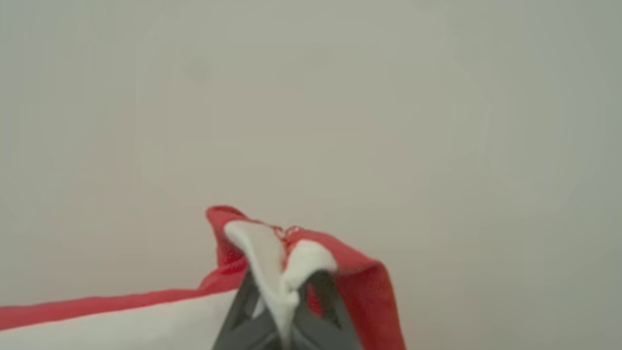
Next: the spot at [12, 79] or the spot at [366, 149], which is closer to the camera? Answer: the spot at [366, 149]
I want to know how far the spot at [416, 88] is from the camera. I need it in inches. No need to be exact. Answer: The camera is 10 inches from the spot at [416, 88].
What's the range from the camera to the spot at [441, 178]? I need it in inches. No need to be exact. Answer: Its depth is about 10 inches.
